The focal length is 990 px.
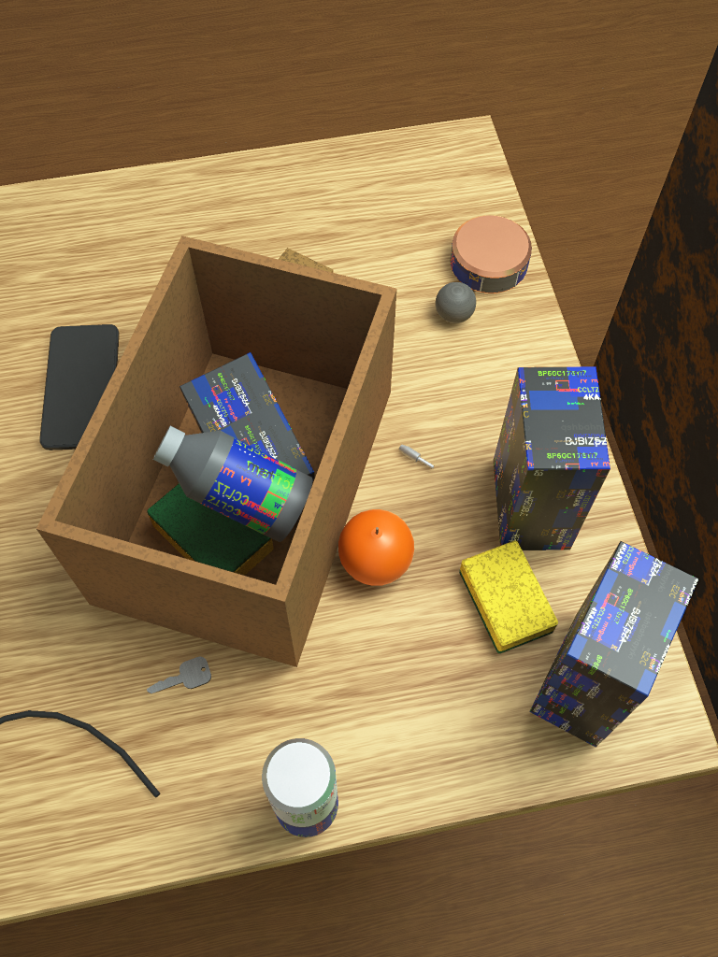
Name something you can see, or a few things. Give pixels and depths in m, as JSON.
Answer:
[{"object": "ball", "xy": [455, 302], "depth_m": 1.013}, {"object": "plug", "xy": [413, 455], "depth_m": 0.965}]

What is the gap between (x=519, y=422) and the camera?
0.820m

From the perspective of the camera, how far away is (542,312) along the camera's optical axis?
1.055m

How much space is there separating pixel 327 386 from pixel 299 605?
0.288 m

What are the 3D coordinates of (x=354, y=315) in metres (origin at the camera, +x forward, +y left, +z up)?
(0.892, 0.004, 0.147)

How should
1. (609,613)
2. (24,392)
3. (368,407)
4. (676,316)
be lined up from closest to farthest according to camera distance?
1. (609,613)
2. (368,407)
3. (24,392)
4. (676,316)

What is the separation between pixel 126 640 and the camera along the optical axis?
88.8 centimetres

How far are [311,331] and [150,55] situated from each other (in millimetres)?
1539

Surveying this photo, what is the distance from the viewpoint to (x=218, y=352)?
3.348 ft

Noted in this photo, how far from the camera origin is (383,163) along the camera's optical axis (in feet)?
3.777

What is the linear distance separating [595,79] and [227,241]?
1387 millimetres

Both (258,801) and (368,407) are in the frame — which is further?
(368,407)

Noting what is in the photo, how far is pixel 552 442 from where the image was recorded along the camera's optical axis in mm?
792

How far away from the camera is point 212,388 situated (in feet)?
2.811

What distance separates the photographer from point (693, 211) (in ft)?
4.301

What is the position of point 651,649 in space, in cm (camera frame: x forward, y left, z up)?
(71.0, -21.0, -12.3)

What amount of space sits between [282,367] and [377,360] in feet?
0.586

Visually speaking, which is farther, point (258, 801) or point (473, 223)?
point (473, 223)
